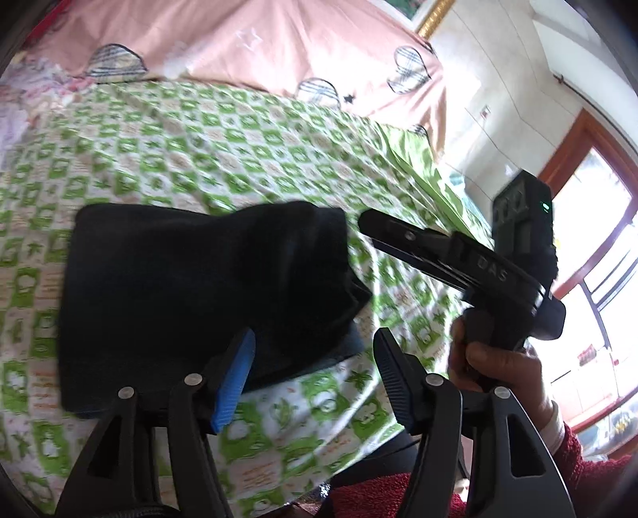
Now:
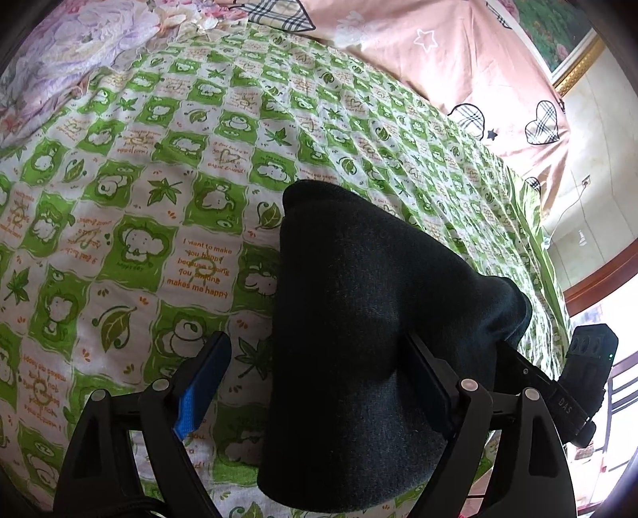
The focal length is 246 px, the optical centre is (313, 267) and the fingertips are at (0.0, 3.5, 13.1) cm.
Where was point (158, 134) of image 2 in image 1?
[31, 212]
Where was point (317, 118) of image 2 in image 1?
[136, 154]
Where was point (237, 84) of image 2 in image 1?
[79, 152]
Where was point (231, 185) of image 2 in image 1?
[68, 231]
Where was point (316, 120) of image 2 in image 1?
[135, 157]
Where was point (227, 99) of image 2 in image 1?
[72, 168]
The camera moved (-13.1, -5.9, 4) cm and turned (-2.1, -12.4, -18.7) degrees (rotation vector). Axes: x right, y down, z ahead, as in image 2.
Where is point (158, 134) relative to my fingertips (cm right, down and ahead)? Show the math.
Same point in image 1: (31, 212)
Lens distortion: too large to triangulate
Depth ≈ 14.9 cm
Right of the camera ≈ -12.6 cm
Down from the camera ≈ -10.9 cm
From the fingertips = (right, down, depth) − fingertips = (-12.6, -10.9, 14.9) − (0.0, 3.5, 13.1) = (-12.6, -14.4, 1.8) cm
Between the fingers? no
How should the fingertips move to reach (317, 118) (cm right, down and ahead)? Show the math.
Same point in image 1: (136, 154)
Lens distortion: too large to triangulate
Depth ≈ 24.5 cm
Right of the camera ≈ 0.5 cm
Down from the camera ≈ -17.2 cm
From the fingertips = (right, down, depth) − fingertips = (0.5, -17.2, 24.5) − (0.0, 3.5, 13.1) = (0.5, -20.7, 11.4) cm
Between the fingers? no
